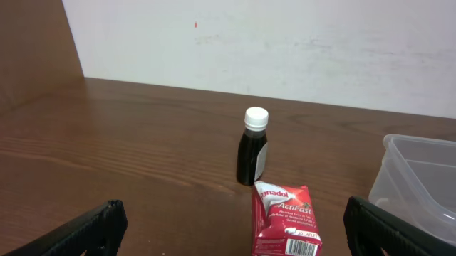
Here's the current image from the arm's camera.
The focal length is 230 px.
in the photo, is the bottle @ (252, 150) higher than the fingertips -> Yep.
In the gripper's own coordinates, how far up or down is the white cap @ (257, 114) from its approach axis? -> Down by 4.2 centimeters.
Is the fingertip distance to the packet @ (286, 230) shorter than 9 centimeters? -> Nope.
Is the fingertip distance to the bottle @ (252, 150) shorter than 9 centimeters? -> Nope.
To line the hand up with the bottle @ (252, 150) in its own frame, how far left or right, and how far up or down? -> Right by 3.1 centimeters, down by 9.1 centimeters.
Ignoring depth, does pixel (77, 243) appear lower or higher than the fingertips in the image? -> Lower.
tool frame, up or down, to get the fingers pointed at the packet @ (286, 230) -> Down.
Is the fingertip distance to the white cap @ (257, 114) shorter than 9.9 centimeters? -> Nope.
